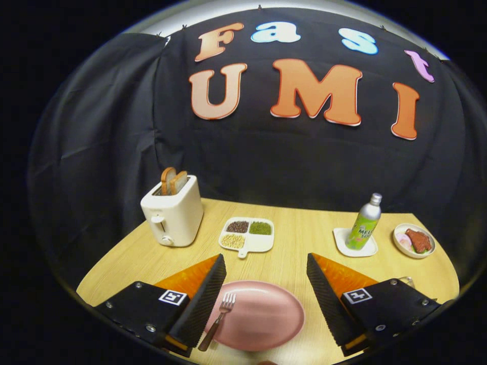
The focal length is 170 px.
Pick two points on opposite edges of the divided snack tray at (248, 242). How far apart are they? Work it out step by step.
Real size ≈ 16.1 cm
Opposite edges: (218, 237), (273, 237)
Size in pixels = 273 − 218 = 55 px
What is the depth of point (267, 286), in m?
0.289
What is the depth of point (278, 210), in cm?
65.3
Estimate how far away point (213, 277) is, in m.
0.104
